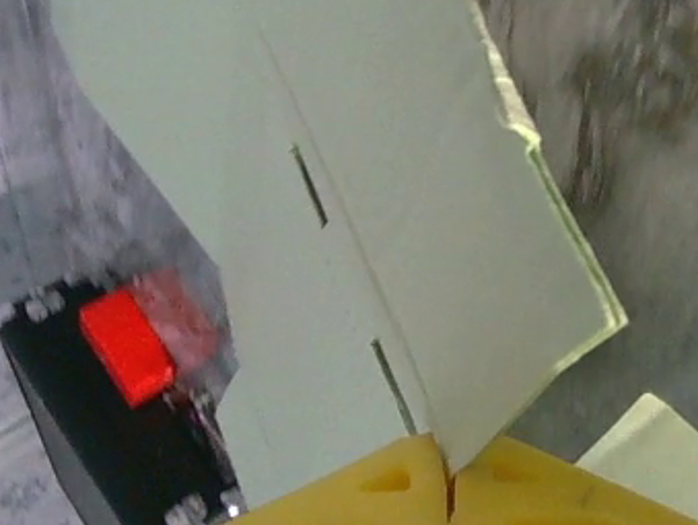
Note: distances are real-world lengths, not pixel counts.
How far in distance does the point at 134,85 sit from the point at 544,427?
0.658 feet

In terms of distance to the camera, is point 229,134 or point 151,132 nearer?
point 229,134

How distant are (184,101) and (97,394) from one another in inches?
11.65

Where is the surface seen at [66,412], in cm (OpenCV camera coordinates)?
(-16.8, 8.8, 51.7)

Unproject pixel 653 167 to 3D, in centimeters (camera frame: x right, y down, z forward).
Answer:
(5.4, -1.7, 13.6)

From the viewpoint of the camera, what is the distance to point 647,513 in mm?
71

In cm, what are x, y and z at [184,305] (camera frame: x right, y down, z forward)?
(-8.3, 2.1, 42.7)

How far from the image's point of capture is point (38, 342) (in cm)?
53.8

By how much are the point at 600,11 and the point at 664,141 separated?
25mm

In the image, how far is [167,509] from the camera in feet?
1.607

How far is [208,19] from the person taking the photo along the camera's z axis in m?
0.233

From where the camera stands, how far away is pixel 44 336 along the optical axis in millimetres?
540

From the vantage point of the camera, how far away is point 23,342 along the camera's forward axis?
0.539 metres

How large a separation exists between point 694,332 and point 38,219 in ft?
1.902

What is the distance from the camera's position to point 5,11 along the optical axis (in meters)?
0.440

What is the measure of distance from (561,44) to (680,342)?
0.062 m

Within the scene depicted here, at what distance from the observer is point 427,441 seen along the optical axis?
9.0 cm

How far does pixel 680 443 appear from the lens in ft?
0.328

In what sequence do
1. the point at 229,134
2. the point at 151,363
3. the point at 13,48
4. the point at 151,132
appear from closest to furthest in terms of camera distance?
the point at 229,134 < the point at 151,132 < the point at 13,48 < the point at 151,363

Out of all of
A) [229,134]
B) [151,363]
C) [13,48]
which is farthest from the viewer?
[151,363]

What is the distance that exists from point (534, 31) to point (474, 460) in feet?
0.290

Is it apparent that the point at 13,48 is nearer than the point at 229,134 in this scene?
No
